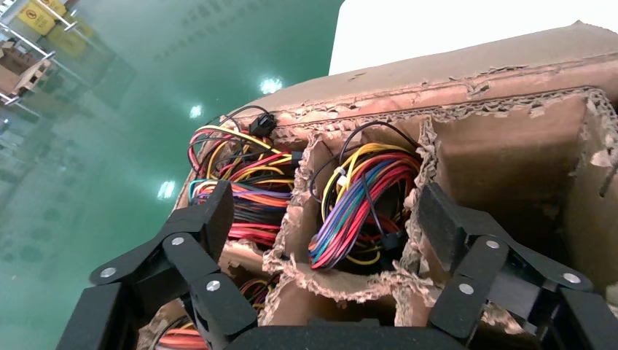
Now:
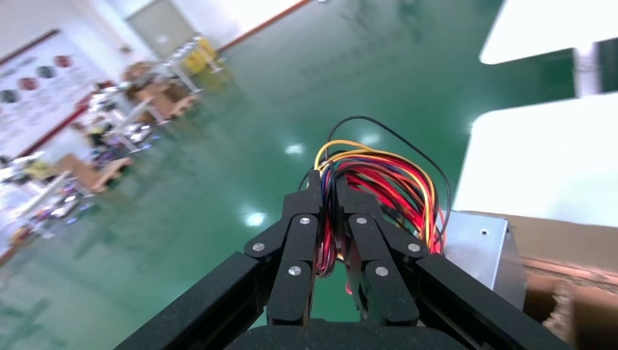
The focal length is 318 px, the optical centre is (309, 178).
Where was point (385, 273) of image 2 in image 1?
on the gripper
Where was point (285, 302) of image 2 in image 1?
on the gripper
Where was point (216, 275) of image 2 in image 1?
on the gripper
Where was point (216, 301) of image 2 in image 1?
on the gripper
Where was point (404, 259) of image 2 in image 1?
on the gripper
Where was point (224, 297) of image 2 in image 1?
on the gripper
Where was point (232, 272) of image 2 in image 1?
on the gripper
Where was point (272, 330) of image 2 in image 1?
on the gripper
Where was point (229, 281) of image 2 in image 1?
on the gripper
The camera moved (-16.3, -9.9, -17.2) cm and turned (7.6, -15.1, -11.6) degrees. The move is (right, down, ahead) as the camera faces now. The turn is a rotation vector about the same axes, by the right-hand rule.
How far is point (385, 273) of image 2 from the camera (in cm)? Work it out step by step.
Same point in image 1: it moves with the camera, so can't triangulate
Depth ≈ 9.5 cm
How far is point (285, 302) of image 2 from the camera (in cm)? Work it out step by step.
Same point in image 1: it moves with the camera, so can't triangulate
Depth ≈ 8.3 cm
